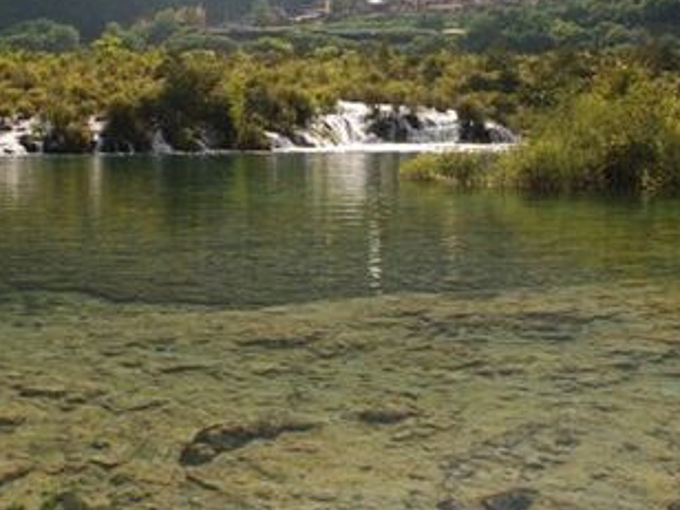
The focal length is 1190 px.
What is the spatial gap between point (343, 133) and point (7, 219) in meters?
50.7

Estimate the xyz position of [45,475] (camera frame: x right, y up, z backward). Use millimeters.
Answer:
(-1986, -1489, -7977)

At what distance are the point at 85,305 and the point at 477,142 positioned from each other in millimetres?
62577

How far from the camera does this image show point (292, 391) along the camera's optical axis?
10553 mm

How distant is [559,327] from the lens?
44.5 ft

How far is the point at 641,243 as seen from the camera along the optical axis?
2177cm

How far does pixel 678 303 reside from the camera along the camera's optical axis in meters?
15.3

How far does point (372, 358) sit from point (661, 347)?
9.84ft

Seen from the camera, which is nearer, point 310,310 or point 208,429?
point 208,429

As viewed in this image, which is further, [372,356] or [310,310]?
[310,310]

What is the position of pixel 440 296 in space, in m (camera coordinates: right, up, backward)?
(1.31, -0.55, -15.81)

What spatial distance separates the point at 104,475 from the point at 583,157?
91.8ft

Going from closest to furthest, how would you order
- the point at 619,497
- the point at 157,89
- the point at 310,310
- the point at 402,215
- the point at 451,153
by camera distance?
the point at 619,497, the point at 310,310, the point at 402,215, the point at 451,153, the point at 157,89

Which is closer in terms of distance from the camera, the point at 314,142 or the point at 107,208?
the point at 107,208

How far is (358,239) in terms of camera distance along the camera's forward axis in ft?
74.8

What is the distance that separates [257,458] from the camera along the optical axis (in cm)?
854

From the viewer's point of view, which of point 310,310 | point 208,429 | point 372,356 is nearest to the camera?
point 208,429

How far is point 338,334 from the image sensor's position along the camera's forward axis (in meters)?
13.2

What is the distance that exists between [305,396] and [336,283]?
6717mm

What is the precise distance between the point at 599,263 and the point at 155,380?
395 inches

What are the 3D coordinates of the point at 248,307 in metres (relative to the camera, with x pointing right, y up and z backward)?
(-1.15, -0.67, -14.96)

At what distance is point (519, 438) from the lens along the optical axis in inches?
359

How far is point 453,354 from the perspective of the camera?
12168 mm
